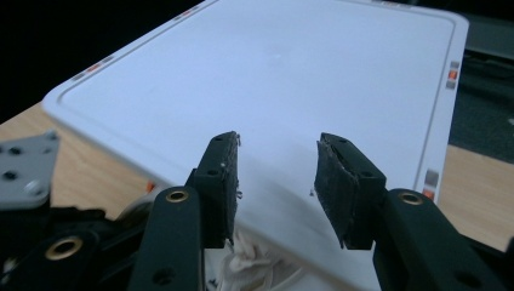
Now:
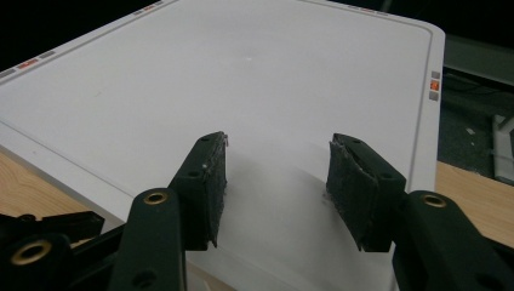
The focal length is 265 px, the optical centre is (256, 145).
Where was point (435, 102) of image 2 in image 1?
[451, 91]
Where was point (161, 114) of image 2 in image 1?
[204, 107]
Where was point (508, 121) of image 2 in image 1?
out of view
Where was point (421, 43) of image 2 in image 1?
[443, 33]
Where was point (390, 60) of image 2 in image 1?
[411, 52]
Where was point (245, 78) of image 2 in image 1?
[274, 73]
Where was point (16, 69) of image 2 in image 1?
[85, 73]
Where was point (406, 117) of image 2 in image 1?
[423, 105]
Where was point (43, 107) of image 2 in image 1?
[109, 103]
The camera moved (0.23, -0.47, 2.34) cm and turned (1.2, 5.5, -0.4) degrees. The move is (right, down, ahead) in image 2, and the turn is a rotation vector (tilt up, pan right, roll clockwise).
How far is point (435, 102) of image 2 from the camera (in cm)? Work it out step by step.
Match in image 1: (451, 91)
Lens distortion: small
Without the rotation = (451, 91) rotated by (-1.2, -5.5, 0.4) degrees = (414, 101)
Shift in x = 414 − 435 = -21 px
Pixels from centre = 414 − 256 = 158 px
Depth = (focal length × move right − pixels from centre × move ahead) ÷ shift = (265 × 0.23 − 158 × 2.34) ÷ (-21) = (60.95 − 369.72) ÷ (-21) = -308.77 ÷ (-21) = 14.7 cm
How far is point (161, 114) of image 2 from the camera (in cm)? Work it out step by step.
Match in image 1: (204, 107)
Lens distortion: small
Without the rotation = (204, 107) rotated by (-1.2, -5.5, 0.4) degrees = (177, 111)
Shift in x = 177 − 161 = 16 px
Pixels from centre = 177 − 256 = -79 px
Depth = (focal length × move right − pixels from centre × move ahead) ÷ shift = (265 × 0.23 − (-79) × 2.34) ÷ 16 = (60.95 − (-184.86)) ÷ 16 = 245.81 ÷ 16 = 15.4 cm
